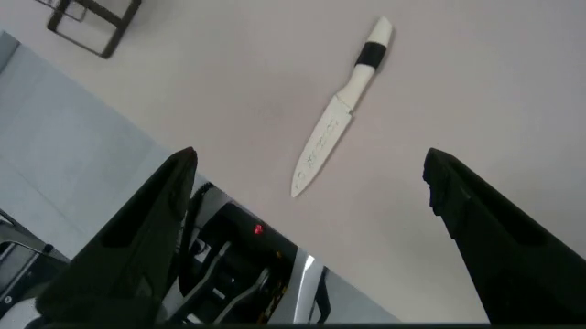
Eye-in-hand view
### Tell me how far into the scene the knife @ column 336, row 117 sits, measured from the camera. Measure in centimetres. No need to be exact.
approximately 30 cm

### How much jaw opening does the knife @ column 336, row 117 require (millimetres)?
approximately 24 mm

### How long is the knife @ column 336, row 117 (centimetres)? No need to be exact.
approximately 20 cm

